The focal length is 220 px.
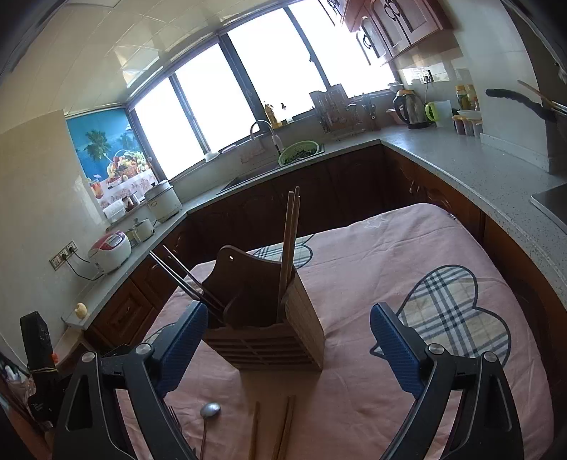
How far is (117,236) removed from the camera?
1.099m

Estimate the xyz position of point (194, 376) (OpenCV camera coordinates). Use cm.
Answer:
(-16.2, 25.9, 30.6)

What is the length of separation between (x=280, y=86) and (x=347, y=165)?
42.14 inches

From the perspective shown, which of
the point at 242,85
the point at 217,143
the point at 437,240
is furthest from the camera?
the point at 217,143

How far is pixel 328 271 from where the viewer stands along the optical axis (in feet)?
1.383

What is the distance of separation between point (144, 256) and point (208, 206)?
1.909 feet

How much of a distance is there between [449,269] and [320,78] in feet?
6.267

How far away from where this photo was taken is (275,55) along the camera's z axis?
151.2 cm

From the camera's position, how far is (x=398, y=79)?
143.4 cm

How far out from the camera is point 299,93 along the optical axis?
1.668 meters

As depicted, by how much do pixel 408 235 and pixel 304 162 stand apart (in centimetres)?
96.9

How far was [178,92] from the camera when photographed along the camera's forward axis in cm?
173.9

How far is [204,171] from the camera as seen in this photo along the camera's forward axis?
2.006m

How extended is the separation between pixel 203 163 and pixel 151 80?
1222mm

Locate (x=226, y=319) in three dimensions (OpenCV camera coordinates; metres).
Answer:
(-0.064, 0.098, 0.223)

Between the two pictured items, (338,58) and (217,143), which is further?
(217,143)

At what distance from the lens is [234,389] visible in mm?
264

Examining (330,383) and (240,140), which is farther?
(240,140)

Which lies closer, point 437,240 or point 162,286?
point 437,240

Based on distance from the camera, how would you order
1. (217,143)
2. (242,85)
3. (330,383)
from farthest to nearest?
(217,143)
(242,85)
(330,383)

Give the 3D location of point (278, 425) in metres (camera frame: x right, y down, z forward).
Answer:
(-0.008, 0.241, 0.192)

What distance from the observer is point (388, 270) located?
0.350 meters

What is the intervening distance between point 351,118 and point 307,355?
1619 mm
